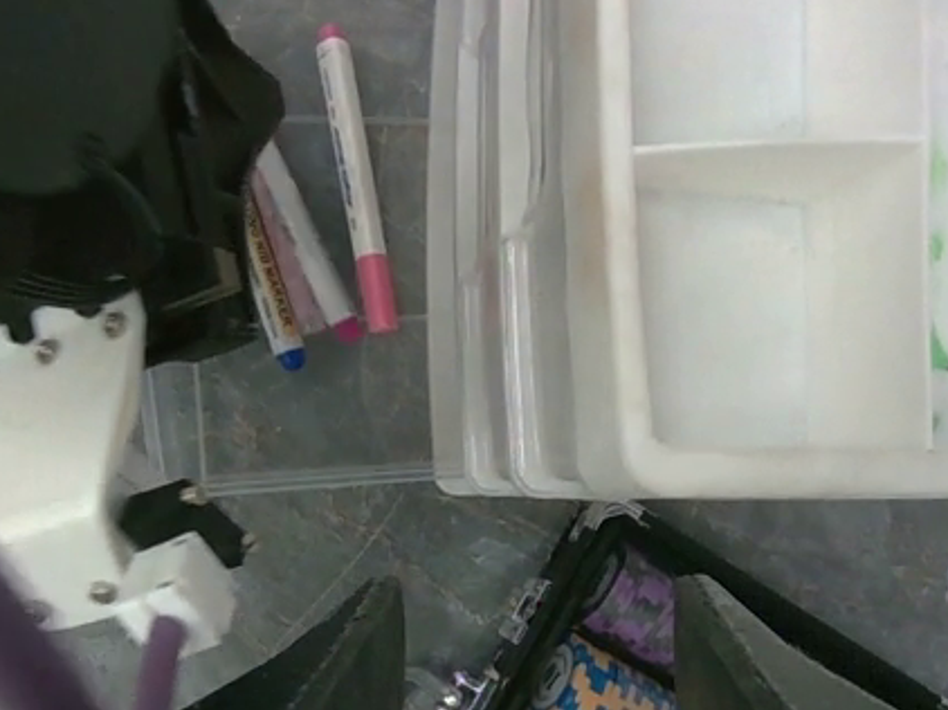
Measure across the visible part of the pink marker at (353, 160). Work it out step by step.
Real size ~ 12.5 cm
Opposite edges: (328, 25), (385, 332)
Size in the image = sqrt((385 - 328)**2 + (332 - 25)**2) = 312 px
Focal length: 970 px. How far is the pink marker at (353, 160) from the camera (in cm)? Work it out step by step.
Depth = focal length * real size / size in the image = 970 * 12.5 / 312 = 38.9 cm
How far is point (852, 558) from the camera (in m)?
0.47
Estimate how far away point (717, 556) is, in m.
0.41
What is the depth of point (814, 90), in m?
0.23
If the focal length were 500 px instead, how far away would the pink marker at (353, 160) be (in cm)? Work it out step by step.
Depth = focal length * real size / size in the image = 500 * 12.5 / 312 = 20.0 cm
